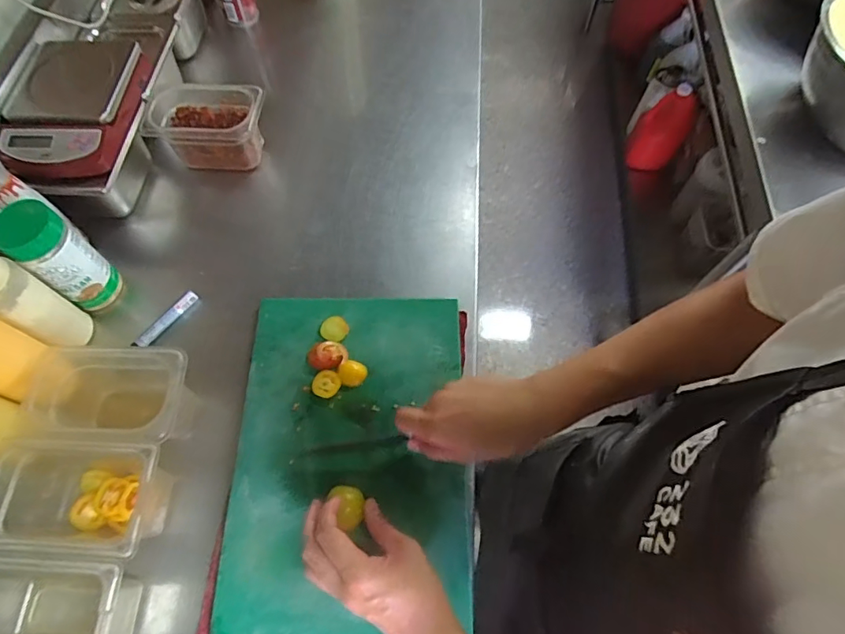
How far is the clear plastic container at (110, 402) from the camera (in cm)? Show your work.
Endpoints: (22, 403), (198, 405)
Actual span: about 21.0 cm
Apparent span = sqrt((198 - 22)^2 + (405 - 403)^2) = 176 px
Focal length: about 480 px
Distance from the camera = focal length * actual span / apparent span = 480 * 21.0 / 176 = 57.3 cm
